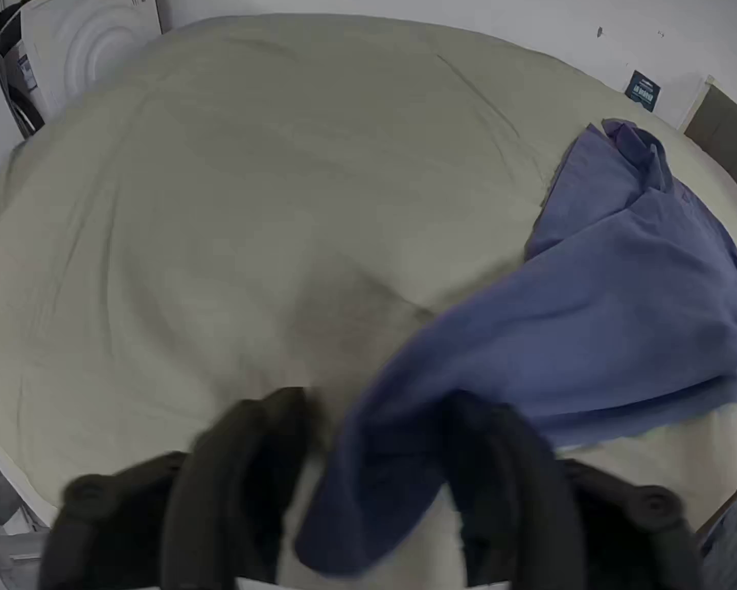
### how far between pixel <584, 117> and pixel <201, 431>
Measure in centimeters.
~59.7 centimeters.

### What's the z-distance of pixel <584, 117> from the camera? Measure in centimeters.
~32.5 centimeters.

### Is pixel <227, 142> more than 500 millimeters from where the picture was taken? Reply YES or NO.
NO.

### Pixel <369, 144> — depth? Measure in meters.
~0.219 meters.

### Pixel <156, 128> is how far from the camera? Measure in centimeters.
~24.5 centimeters.

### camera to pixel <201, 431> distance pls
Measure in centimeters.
~11.6 centimeters.

